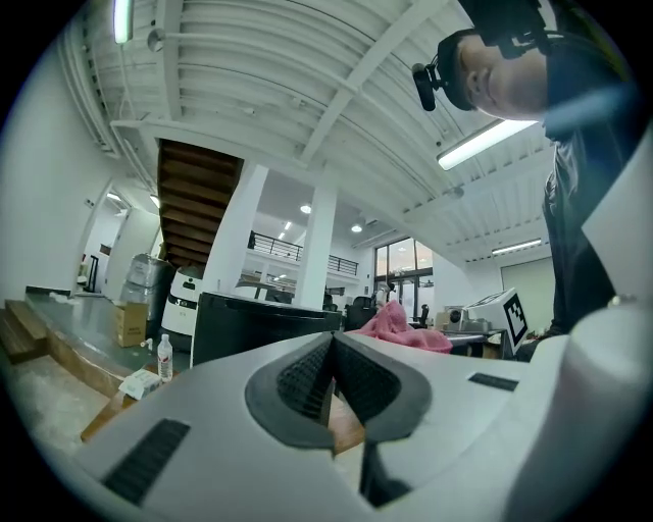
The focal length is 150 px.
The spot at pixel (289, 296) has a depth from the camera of 1.71 meters.
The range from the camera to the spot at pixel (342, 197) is 2.08 meters.
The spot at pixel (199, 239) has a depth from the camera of 2.17 meters.
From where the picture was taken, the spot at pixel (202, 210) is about 1.92 meters away.
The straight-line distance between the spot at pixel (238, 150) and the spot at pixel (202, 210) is 1.18 meters.
